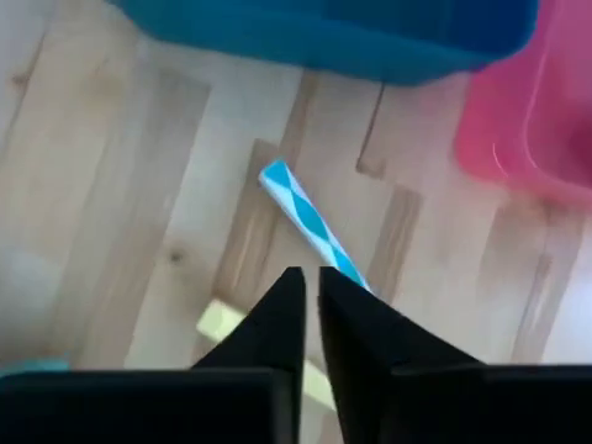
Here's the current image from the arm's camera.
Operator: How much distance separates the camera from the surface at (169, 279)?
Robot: 8.4 in
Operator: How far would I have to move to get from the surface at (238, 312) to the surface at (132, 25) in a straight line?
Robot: 6.3 in
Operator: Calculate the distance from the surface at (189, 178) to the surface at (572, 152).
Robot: 9.0 in
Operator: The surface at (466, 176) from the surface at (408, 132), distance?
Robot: 1.7 in
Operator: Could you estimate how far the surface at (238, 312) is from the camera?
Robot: 8.6 in
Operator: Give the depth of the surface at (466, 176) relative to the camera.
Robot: 9.2 in
